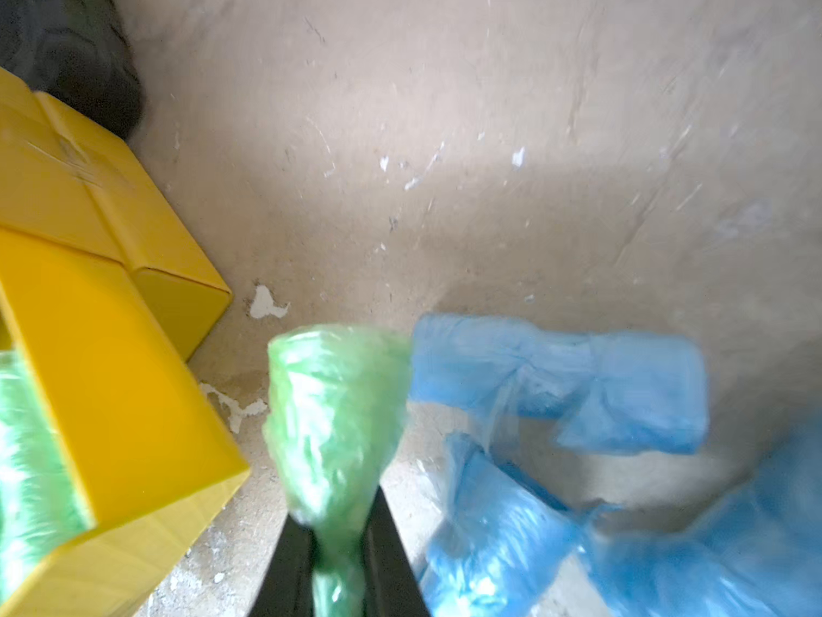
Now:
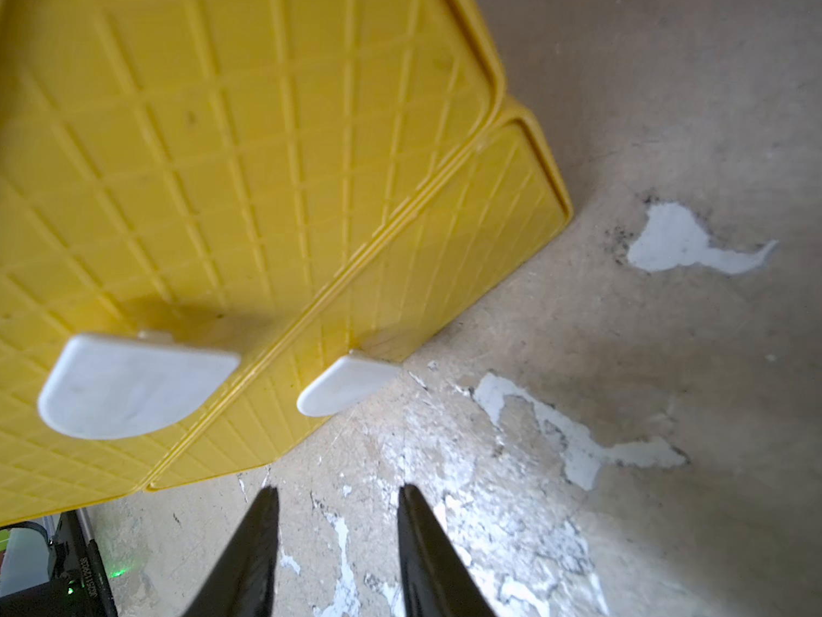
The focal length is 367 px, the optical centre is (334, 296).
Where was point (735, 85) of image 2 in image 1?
[279, 231]
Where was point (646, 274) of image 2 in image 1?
[255, 320]
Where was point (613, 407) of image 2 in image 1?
[245, 388]
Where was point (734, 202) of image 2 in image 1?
[279, 285]
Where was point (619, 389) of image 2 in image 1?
[247, 379]
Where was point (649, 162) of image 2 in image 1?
[256, 265]
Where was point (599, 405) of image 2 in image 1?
[241, 389]
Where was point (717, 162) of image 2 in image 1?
[275, 267]
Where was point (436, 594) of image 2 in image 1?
on the gripper
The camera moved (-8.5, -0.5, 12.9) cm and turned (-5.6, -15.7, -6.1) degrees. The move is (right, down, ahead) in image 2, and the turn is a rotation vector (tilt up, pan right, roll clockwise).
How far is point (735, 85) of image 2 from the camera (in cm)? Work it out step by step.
In image 1: (279, 231)
Lens distortion: small, but non-square pixels can throw off triangulation
Estimated depth ≈ 11.0 cm
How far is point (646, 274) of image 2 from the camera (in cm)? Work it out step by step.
In image 1: (255, 320)
Lens distortion: small
Without the rotation = (255, 320) rotated by (5.6, 15.7, 6.1) degrees = (357, 281)
Disparity in x = 357 − 646 = -289 px
Pixels from centre = 357 − 334 = 23 px
Depth = (focal length × move right − pixels from centre × move ahead) ÷ disparity = (367 × (-8.5) − 23 × 12.9) ÷ (-289) = (-3119.5 − 296.7) ÷ (-289) = -3416.2 ÷ (-289) = 11.8 cm
